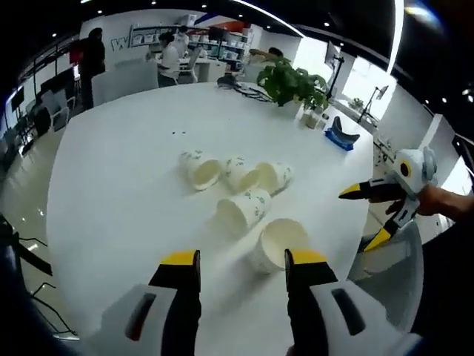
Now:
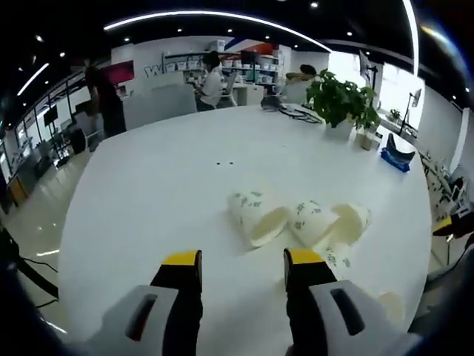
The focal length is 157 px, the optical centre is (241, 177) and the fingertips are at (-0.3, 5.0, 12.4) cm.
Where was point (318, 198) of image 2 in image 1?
[245, 157]
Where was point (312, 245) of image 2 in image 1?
[237, 188]
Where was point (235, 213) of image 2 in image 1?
[183, 167]
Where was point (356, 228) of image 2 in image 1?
[273, 179]
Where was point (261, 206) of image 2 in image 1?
[200, 159]
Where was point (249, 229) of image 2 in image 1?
[192, 176]
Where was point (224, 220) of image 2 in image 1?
[174, 174]
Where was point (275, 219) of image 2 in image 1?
[211, 169]
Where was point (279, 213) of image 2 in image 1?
[213, 165]
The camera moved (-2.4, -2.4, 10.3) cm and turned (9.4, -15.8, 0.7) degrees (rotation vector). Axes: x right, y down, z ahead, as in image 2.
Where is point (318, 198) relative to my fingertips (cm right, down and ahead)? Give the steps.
Match in image 1: (245, 157)
Lens distortion: too large to triangulate
Depth ≈ 31.5 cm
Right of the camera ≈ 17.0 cm
Down from the camera ≈ 4.6 cm
Offset = (right, down, depth) − fingertips = (17.0, 4.6, 31.5) − (-0.3, 5.0, 12.4) = (17.3, -0.4, 19.1) cm
If I closed now, would that point be between the fingertips? no
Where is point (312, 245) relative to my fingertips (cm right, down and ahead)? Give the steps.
Match in image 1: (237, 188)
Lens distortion: too large to triangulate
Depth ≈ 19.2 cm
Right of the camera ≈ 10.2 cm
Down from the camera ≈ 9.6 cm
Offset = (right, down, depth) − fingertips = (10.2, 9.6, 19.2) − (-0.3, 5.0, 12.4) = (10.5, 4.6, 6.8) cm
If I closed now, would that point be between the fingertips? no
